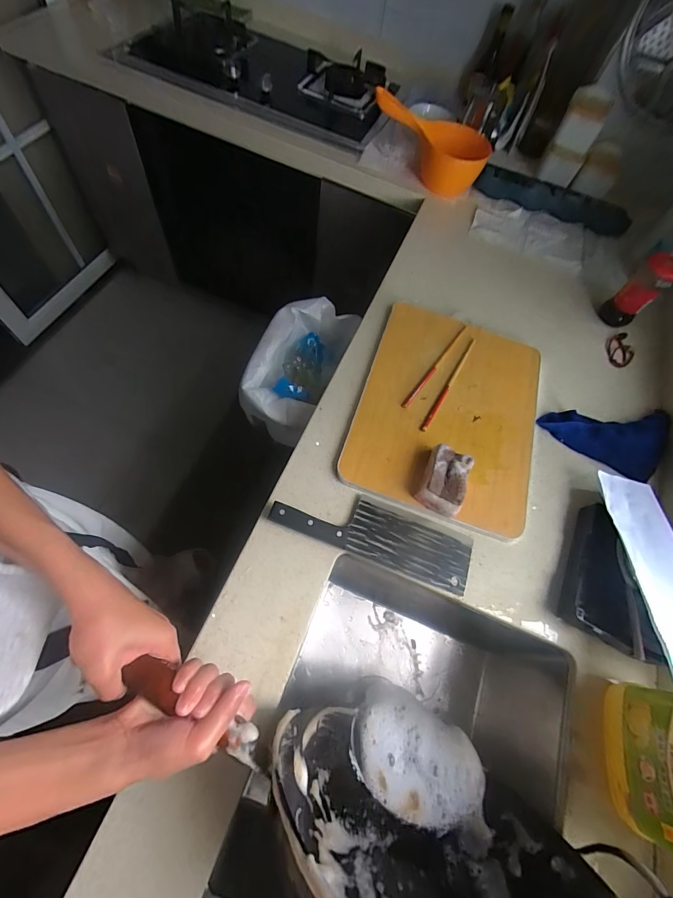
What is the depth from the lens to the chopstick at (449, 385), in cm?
65.6
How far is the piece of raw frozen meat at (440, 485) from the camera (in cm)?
55.7
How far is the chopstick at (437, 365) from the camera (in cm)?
67.0
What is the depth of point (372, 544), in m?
0.529
